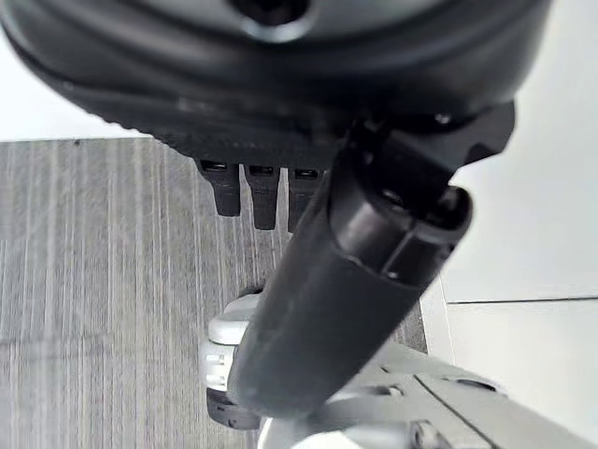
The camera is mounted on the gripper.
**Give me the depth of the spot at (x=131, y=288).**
63.2 cm

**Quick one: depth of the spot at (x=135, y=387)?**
57.9 cm

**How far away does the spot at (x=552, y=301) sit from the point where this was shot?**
39.7 cm

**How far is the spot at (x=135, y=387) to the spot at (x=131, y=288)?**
20.3 cm

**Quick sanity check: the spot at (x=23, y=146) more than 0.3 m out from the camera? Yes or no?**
yes

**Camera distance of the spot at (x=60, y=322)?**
60.2 cm

